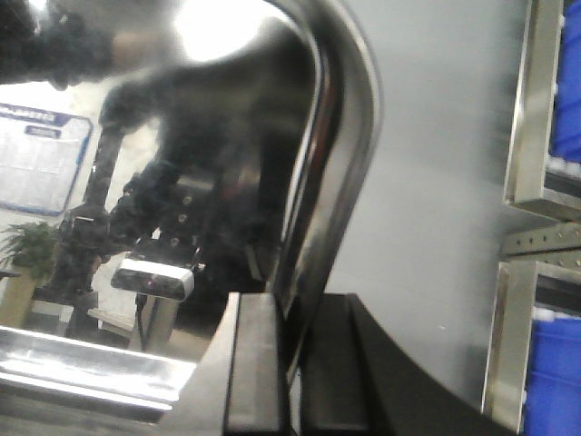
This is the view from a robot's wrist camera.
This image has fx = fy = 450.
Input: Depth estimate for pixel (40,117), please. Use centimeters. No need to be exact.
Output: 18
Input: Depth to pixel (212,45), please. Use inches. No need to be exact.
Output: 6
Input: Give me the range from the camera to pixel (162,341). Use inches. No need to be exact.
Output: 8
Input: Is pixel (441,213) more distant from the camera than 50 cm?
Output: Yes.
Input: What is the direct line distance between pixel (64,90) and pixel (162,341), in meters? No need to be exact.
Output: 0.11
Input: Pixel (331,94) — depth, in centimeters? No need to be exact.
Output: 15
